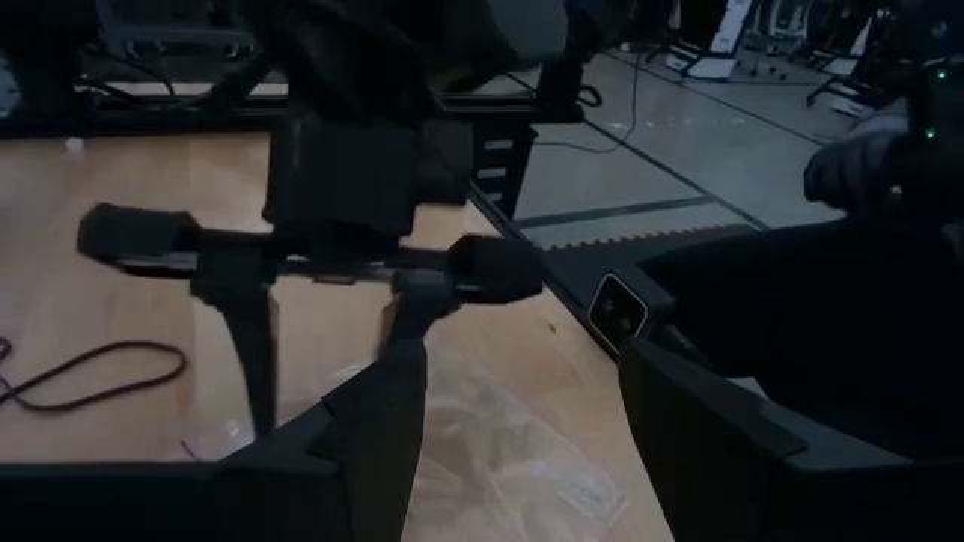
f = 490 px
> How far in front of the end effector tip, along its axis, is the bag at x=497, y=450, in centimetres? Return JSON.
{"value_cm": 11.7}
